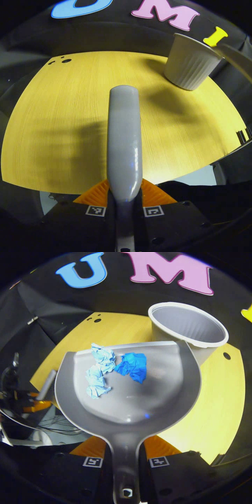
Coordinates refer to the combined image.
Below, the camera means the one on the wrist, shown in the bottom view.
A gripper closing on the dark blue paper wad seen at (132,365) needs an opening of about 1.7 inches.
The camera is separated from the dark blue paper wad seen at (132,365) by 6.3 inches.
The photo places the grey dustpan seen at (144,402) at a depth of 5.7 inches.
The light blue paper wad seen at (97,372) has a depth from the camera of 6.5 inches.
